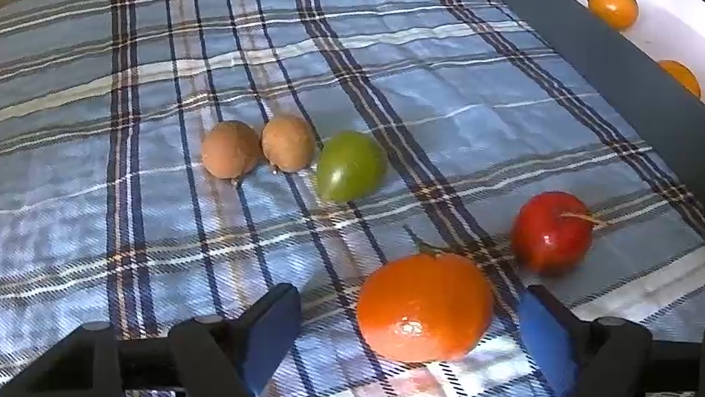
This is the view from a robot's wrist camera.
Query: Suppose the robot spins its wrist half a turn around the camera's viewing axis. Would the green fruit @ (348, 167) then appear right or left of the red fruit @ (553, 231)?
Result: right
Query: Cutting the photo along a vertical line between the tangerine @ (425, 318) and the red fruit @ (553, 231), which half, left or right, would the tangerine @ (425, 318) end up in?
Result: left
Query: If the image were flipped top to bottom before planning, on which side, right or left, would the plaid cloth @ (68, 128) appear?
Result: left
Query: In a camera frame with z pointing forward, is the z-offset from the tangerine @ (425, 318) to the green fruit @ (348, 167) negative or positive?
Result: positive
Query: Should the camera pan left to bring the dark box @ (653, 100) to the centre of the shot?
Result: no
